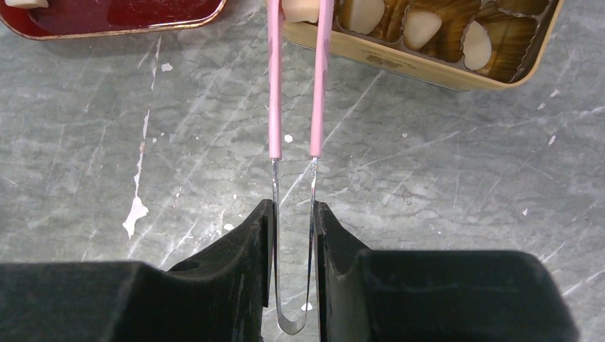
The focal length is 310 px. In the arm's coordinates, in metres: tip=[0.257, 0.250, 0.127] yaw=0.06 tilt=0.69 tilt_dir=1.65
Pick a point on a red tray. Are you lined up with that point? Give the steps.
Red tray: at (74, 18)
Spot straight below the gripper: (305, 167)
Offset right in the image ≈ -0.176 m
Offset up in the image ≈ 0.119 m
Image right, in the arm's axes = (cos(yaw), sin(yaw)) = (cos(0.06), sin(0.06)) = (0.998, 0.060)
Image up, in the arm's axes = (-sin(yaw), cos(yaw)) = (-0.060, 0.998)
Move = offset right * image right + offset up * image up = -0.176 * (0.998, 0.060) + 0.119 * (-0.060, 0.998) = (-0.183, 0.108) m
Goal = tip + move = (0.257, 0.250) + (-0.183, 0.108) = (0.074, 0.358) m
Distance to move = sqrt((-0.183)^2 + 0.108^2) = 0.212 m
Lined up (within 0.02 m)? 0.212 >= 0.02, so no
